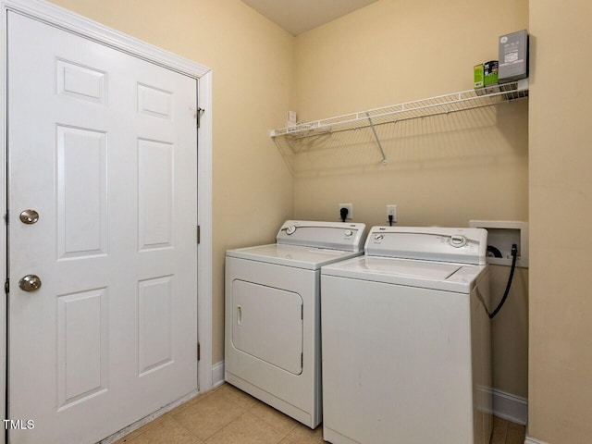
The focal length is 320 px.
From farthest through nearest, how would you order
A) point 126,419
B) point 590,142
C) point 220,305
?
point 220,305 → point 126,419 → point 590,142

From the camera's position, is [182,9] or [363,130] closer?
[182,9]

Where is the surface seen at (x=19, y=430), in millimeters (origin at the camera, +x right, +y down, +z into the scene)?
(-1151, 869, 1338)

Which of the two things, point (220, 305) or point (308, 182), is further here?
point (308, 182)

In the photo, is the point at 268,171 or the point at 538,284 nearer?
the point at 538,284

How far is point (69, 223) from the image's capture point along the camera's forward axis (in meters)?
1.47

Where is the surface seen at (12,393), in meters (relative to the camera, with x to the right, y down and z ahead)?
(-1.16, 0.70, 1.32)

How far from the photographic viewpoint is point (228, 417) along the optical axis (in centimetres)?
180

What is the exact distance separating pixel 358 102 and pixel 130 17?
1466 millimetres

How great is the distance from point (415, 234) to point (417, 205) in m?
0.32

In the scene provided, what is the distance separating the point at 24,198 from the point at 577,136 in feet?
7.58

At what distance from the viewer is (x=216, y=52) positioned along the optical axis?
81.6 inches

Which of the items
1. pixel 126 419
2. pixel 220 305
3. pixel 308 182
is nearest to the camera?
pixel 126 419

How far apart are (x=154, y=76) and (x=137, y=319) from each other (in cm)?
132

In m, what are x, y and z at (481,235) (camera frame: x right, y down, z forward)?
(0.95, 0.07, 1.64)

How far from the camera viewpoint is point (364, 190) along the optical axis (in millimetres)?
2299

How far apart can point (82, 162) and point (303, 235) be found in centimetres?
137

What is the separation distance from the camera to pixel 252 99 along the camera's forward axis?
2320mm

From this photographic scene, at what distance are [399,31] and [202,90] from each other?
1340mm

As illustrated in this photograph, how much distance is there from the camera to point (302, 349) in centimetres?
168

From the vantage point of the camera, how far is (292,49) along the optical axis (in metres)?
2.71

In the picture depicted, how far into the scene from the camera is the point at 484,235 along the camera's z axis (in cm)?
163

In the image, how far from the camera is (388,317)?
4.48 ft
